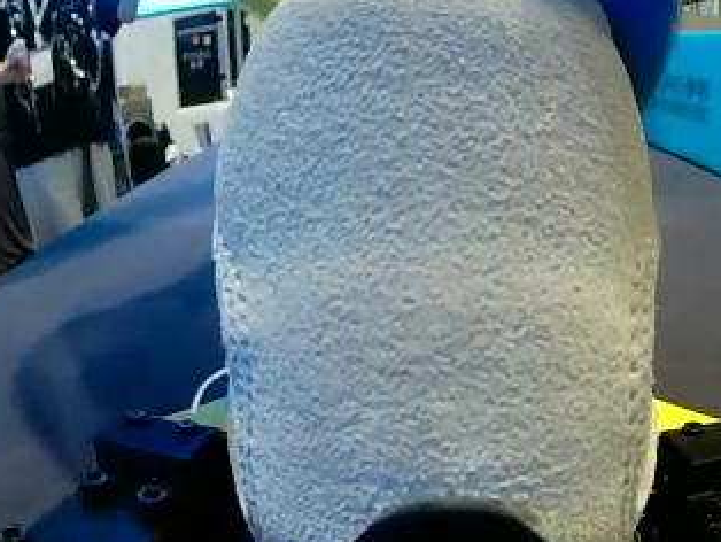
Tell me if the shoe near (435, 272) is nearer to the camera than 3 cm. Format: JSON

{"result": false}

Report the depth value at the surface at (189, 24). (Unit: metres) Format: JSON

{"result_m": 4.277}

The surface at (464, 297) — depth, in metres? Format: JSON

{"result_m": 0.055}

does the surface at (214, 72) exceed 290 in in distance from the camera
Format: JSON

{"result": false}

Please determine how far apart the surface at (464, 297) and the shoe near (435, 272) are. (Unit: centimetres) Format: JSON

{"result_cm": 0.5}

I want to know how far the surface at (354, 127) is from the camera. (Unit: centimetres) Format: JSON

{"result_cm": 5.7}

